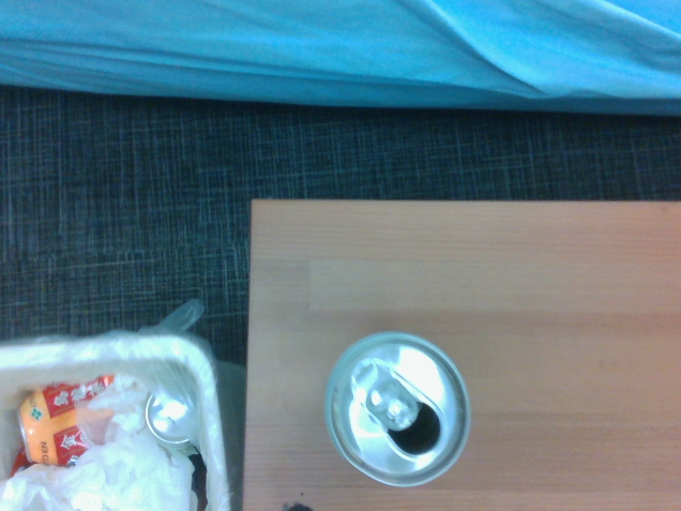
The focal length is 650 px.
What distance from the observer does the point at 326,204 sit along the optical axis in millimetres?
401

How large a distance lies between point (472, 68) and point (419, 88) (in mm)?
69

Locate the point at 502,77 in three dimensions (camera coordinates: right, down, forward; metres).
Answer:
(0.150, -0.165, 0.603)

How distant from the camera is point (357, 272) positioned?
39.6 cm

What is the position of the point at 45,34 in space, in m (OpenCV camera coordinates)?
(-0.275, -0.206, 0.609)

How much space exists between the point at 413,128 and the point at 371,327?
52.4 centimetres

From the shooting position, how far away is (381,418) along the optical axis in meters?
0.258

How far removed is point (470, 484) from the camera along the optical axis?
0.379m

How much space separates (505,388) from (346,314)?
10.4cm

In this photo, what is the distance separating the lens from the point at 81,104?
88.2 cm

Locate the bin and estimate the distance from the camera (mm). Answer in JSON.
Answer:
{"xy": [206, 426], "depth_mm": 460}

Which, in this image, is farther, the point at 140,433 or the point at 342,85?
the point at 342,85

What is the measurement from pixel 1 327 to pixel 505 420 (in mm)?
707

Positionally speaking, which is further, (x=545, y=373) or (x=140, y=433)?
(x=140, y=433)

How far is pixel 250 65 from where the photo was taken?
63.5cm

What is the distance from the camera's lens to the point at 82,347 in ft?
1.537

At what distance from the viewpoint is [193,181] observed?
86.4 cm

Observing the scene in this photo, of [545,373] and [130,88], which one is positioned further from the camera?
[130,88]
